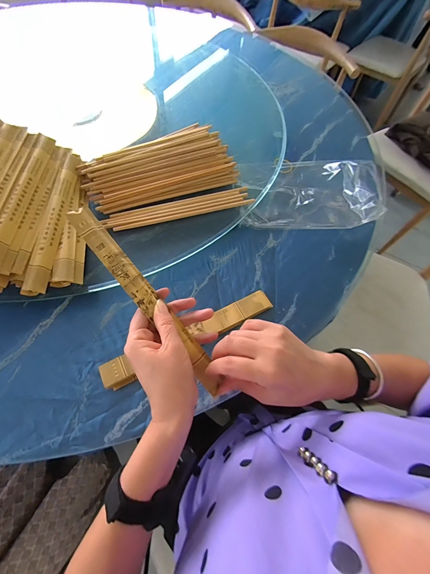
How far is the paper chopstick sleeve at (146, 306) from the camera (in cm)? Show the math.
Opposite edges: (76, 211), (217, 387)
True size: about 25.6 cm
Size in pixels = sqrt((217 - 76)^2 + (387 - 211)^2) = 226 px
Focal length: about 270 px
Distance = focal length * true size / size in pixels = 270 * 25.6 / 226 = 30.6 cm
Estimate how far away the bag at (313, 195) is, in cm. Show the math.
Opposite edges: (249, 212), (385, 211)
True size: about 27.4 cm
Size in pixels = sqrt((385 - 249)^2 + (212 - 211)^2) = 136 px
Distance = focal length * true size / size in pixels = 270 * 27.4 / 136 = 54.4 cm
